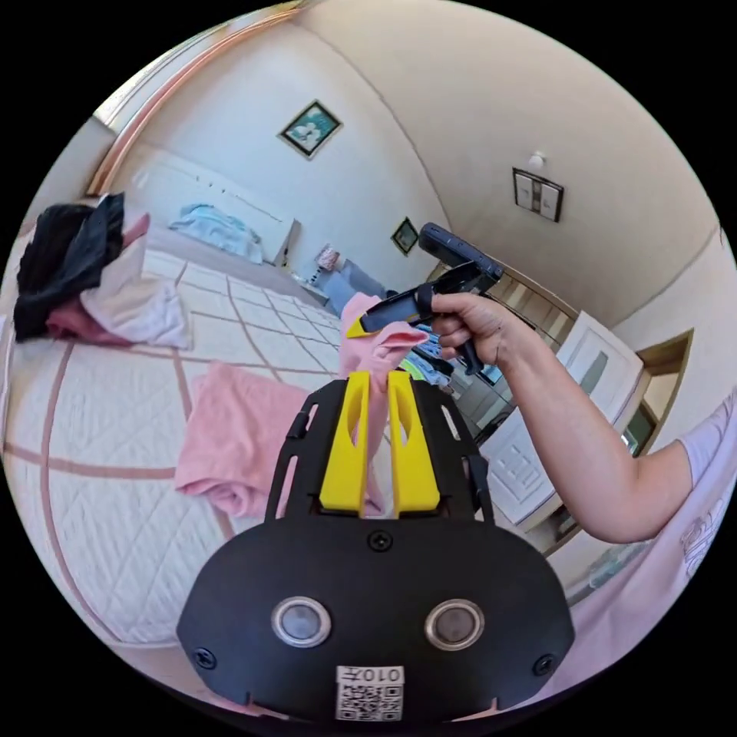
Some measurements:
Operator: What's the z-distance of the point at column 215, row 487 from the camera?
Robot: 152 millimetres.
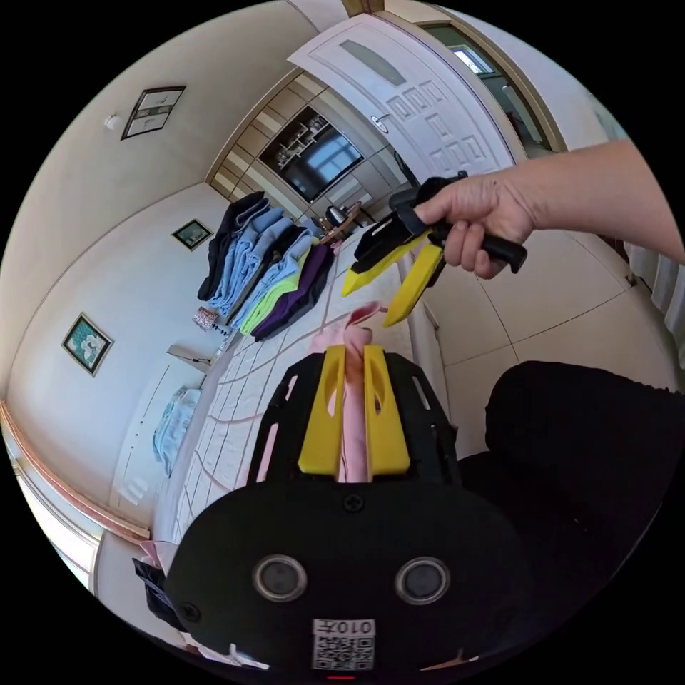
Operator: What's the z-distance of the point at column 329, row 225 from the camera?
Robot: 1910 millimetres.
